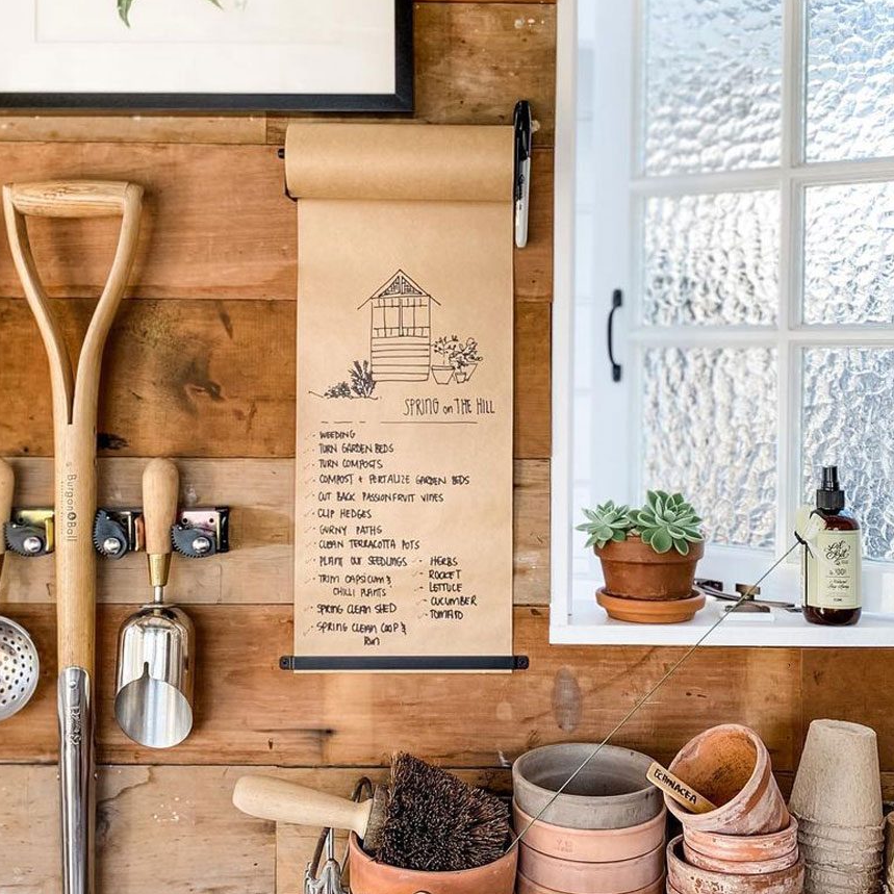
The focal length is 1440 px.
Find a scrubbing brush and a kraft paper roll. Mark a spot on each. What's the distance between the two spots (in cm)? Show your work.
Scrubbing brush: at (394, 816), depth ≈ 130.0 cm
Kraft paper roll: at (402, 390), depth ≈ 143.6 cm
Difference across the image ≈ 39.1 cm
Depth difference = 143.6 - 130.0 = 13.6 cm
Straight-line distance = √(difference across the image² + depth difference²) = √(39.1² + 13.6²) = 41.4 cm
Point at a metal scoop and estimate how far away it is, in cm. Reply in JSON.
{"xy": [156, 634], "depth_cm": 139.7}
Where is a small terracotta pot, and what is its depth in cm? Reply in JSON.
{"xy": [427, 883], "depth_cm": 128.0}
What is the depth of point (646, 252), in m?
1.65
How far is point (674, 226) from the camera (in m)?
1.63
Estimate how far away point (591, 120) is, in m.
1.67
